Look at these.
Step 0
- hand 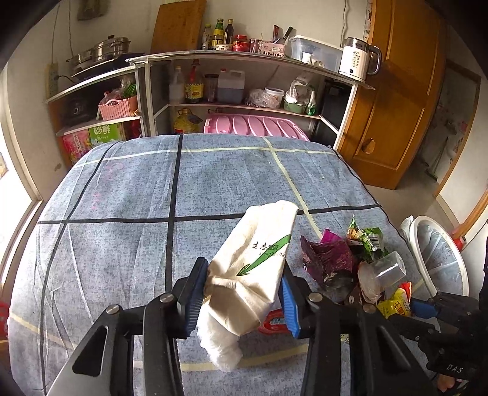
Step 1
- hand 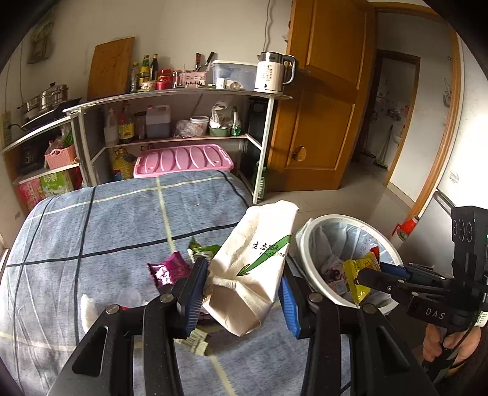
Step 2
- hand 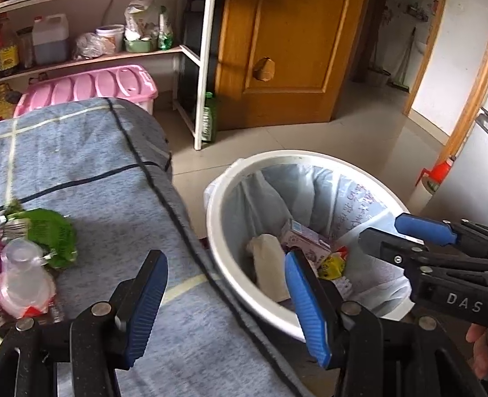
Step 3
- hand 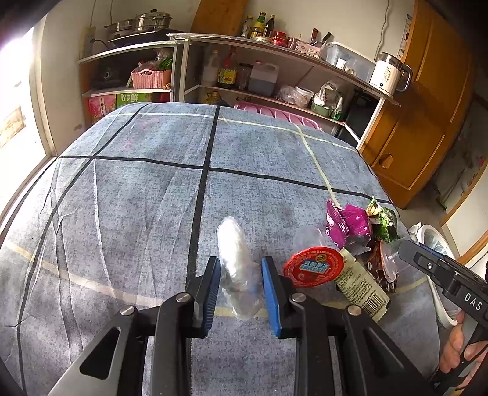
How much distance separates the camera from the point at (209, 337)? ~105 millimeters
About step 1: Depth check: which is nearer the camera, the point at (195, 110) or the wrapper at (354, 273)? the wrapper at (354, 273)
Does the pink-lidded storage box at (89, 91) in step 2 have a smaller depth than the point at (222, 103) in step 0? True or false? true
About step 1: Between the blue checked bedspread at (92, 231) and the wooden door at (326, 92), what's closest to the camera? the blue checked bedspread
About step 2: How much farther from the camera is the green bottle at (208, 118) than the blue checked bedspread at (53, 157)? ~873 millimeters
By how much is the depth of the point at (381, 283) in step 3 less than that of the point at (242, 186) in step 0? 122 millimeters
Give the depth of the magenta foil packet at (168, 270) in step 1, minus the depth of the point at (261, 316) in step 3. 76 millimeters
